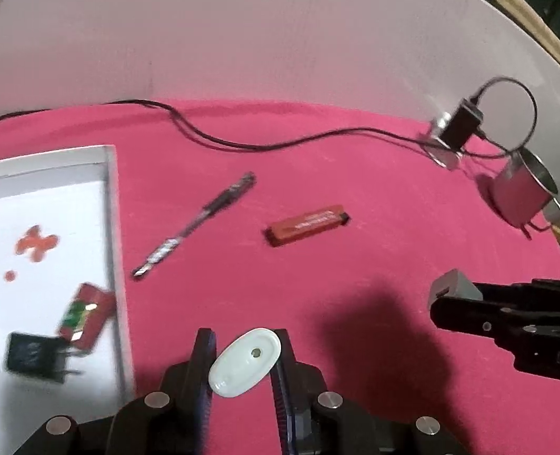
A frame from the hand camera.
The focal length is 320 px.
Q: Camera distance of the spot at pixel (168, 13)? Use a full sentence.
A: The depth at the spot at pixel (168, 13) is 10.8 inches.
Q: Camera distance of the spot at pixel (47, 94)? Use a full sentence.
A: The depth at the spot at pixel (47, 94) is 11.4 inches.
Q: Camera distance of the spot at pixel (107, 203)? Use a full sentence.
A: The depth at the spot at pixel (107, 203) is 10.1 inches.
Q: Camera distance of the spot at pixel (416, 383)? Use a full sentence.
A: The depth at the spot at pixel (416, 383) is 9.3 inches.
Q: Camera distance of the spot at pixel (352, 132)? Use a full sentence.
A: The depth at the spot at pixel (352, 132) is 15.9 inches.
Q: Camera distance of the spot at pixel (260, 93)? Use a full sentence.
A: The depth at the spot at pixel (260, 93) is 15.4 inches.
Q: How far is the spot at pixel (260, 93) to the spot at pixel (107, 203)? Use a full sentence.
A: Measured in 3D, the distance from the spot at pixel (260, 93) to the spot at pixel (107, 203) is 9.4 inches.
